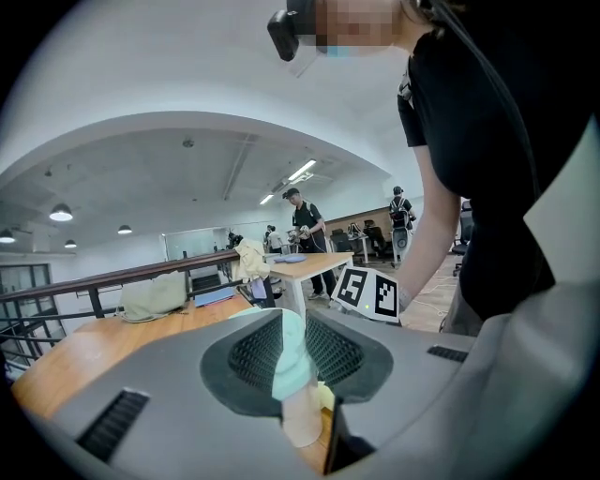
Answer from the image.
**Guess how far the surface at (296, 124) is from the lens.**
128cm

**depth from camera for the surface at (250, 158)**
335cm

**hey which is further back, the surface at (352, 127) or the surface at (206, 187)**
the surface at (206, 187)

